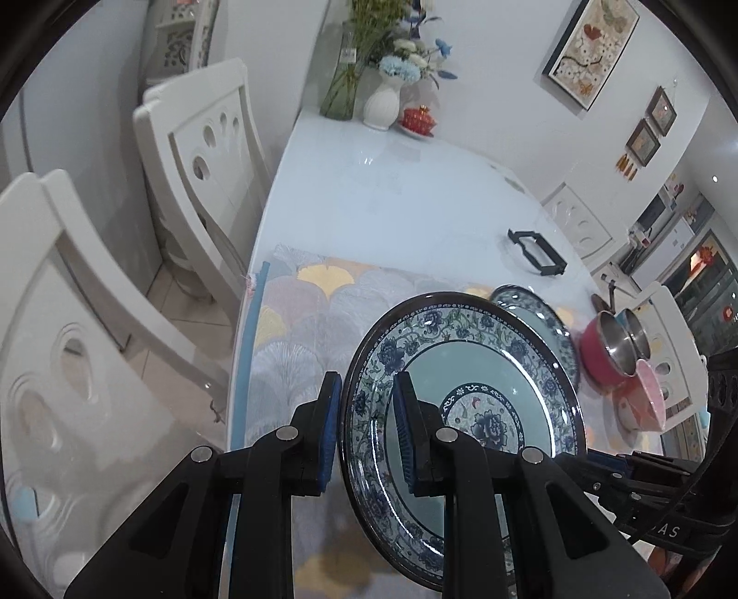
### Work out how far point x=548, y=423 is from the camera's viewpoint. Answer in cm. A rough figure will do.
15 centimeters

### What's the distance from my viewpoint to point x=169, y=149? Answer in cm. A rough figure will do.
22 centimeters

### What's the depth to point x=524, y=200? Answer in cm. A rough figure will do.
71 centimeters

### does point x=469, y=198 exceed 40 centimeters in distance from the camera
yes

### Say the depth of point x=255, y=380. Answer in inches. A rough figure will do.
8 inches

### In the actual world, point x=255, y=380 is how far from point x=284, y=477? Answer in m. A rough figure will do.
0.15 meters

